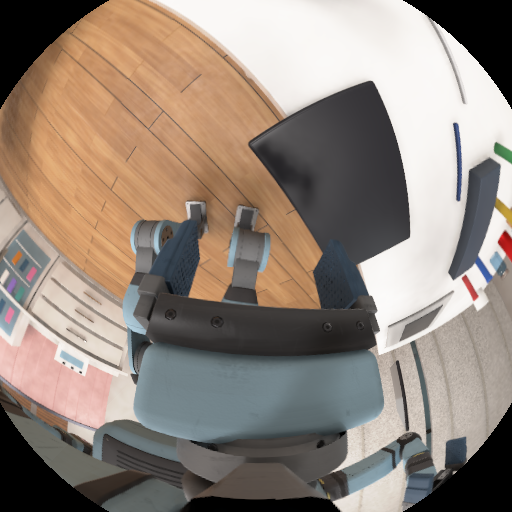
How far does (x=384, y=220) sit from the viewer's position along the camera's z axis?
7.09 inches

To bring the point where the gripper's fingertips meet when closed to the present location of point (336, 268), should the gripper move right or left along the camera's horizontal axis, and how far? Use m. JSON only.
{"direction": "right", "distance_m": 0.048}

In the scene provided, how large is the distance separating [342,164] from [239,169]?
2.642 ft

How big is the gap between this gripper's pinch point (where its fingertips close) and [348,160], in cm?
12.0

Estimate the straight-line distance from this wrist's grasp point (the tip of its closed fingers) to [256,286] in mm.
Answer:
1434

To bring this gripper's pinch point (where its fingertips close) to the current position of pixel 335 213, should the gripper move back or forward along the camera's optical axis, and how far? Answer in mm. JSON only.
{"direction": "forward", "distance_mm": 49}

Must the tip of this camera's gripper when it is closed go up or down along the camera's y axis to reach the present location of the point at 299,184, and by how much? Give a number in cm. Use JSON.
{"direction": "up", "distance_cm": 6.4}

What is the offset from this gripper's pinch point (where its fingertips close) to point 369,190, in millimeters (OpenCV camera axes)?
(118, -65, 25)

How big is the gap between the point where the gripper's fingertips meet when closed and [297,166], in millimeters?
86

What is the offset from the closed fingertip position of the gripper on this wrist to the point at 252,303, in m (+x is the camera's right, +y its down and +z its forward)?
(-0.015, 0.141, 0.366)

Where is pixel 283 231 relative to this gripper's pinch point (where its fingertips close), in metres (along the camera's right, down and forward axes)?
(0.171, -0.151, 0.988)

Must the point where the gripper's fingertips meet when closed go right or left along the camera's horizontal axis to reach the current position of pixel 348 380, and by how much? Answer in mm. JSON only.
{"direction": "right", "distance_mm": 29}

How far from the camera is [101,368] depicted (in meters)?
1.461

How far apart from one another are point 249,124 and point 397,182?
77.6 centimetres

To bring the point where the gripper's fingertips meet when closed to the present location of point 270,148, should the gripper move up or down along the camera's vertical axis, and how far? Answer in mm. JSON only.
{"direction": "up", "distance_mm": 89}

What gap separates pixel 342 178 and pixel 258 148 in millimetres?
87

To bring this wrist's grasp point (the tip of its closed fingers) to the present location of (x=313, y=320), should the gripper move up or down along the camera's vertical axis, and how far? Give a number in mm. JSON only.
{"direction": "down", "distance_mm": 31}

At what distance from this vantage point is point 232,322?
0.061 m

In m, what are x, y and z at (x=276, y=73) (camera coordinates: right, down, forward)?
(0.017, -0.151, 0.091)

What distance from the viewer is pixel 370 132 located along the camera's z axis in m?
0.113
